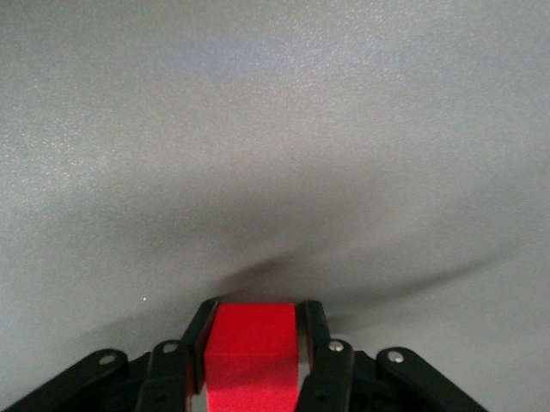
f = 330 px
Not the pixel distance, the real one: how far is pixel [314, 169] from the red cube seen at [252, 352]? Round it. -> 7 cm
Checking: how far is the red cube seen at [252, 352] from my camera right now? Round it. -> 12 cm
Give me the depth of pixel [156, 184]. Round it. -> 13 cm
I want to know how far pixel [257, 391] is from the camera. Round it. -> 12 cm
